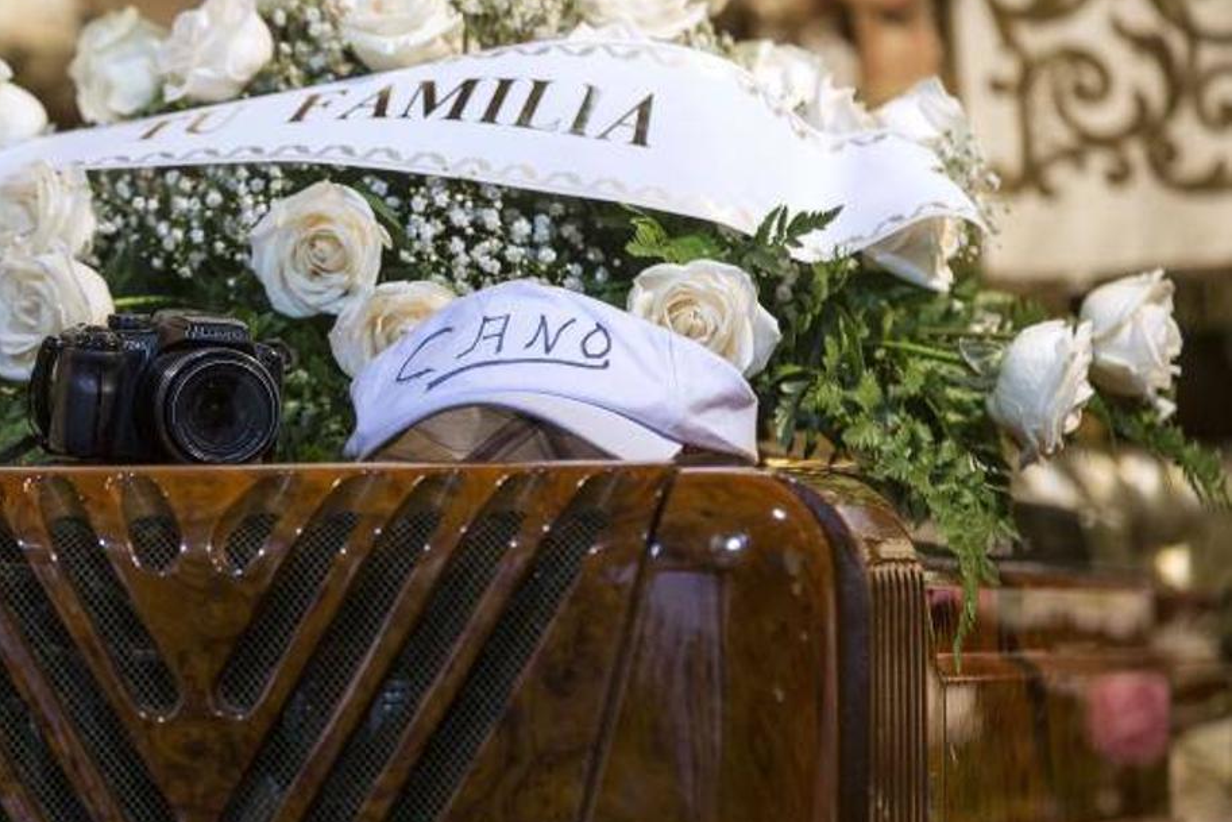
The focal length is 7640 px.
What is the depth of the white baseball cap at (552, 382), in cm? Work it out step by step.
Endpoints: (350, 389), (757, 397)
Real size ≈ 16.9 cm
Apparent size = √((757 - 350)² + (397 - 389)²) = 407 px
Depth = focal length · real size / apparent size = 7640 · 16.9 / 407 = 317.2 cm
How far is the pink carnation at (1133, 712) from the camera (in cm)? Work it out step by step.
Endpoints: (1128, 671), (1128, 766)
Real size ≈ 4.5 cm
Apparent size = 766 - 671 = 95 px
Depth = focal length · real size / apparent size = 7640 · 4.5 / 95 = 361.9 cm
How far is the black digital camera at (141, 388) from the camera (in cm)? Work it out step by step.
Endpoints: (29, 388), (282, 388)
Real size ≈ 10.4 cm
Apparent size = 282 - 29 = 253 px
Depth = focal length · real size / apparent size = 7640 · 10.4 / 253 = 314.1 cm
